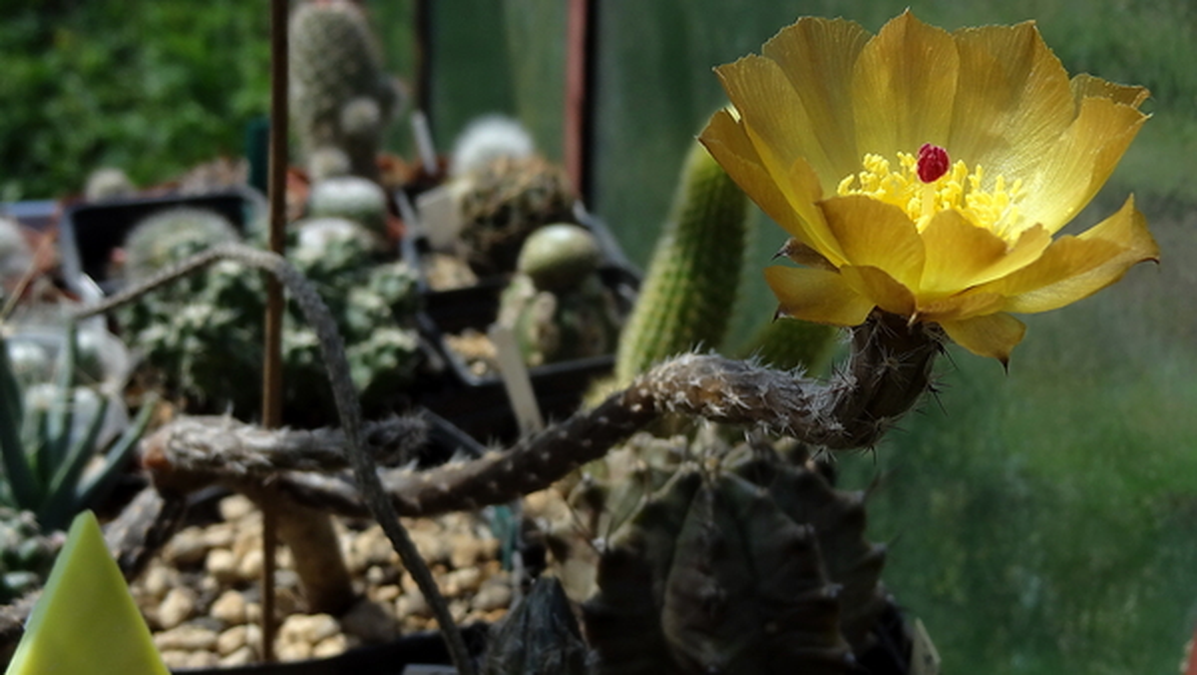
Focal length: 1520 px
<question>Length of the flower center at column 940, row 190? In cm, please.</question>
<answer>2.9 centimetres</answer>
<question>Tell me which is bigger: the yellow cactus flower at column 928, row 172 or the cactus cluster in pot at column 236, row 308.</question>
<answer>the cactus cluster in pot</answer>
<question>Can you tell how far the cactus cluster in pot at column 236, row 308 is from the camera? In cm, please.</question>
<answer>49.2 centimetres</answer>
